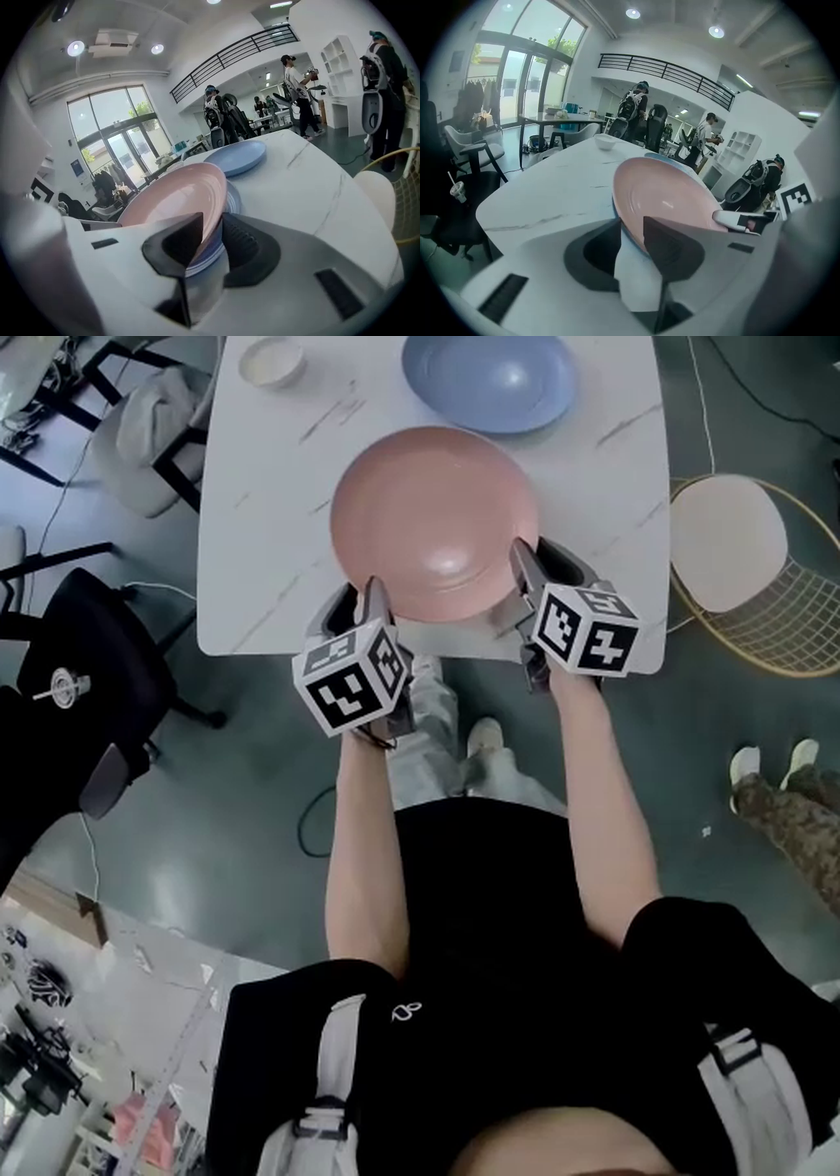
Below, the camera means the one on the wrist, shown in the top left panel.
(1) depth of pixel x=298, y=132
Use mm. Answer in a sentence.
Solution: In camera coordinates, pixel x=298, y=132 has a depth of 2034 mm.
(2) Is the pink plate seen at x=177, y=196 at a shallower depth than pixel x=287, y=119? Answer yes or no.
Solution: yes
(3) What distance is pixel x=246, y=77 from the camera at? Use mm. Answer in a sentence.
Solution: Pixel x=246, y=77 lies at roughly 3185 mm from the camera.
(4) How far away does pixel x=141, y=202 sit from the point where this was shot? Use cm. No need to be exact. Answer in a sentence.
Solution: In camera coordinates, pixel x=141, y=202 has a depth of 17 cm.
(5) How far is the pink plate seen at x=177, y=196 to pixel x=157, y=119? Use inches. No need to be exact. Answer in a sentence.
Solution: The straight-line distance between the pink plate seen at x=177, y=196 and pixel x=157, y=119 is 207 in.
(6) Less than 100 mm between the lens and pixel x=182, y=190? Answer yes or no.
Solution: no
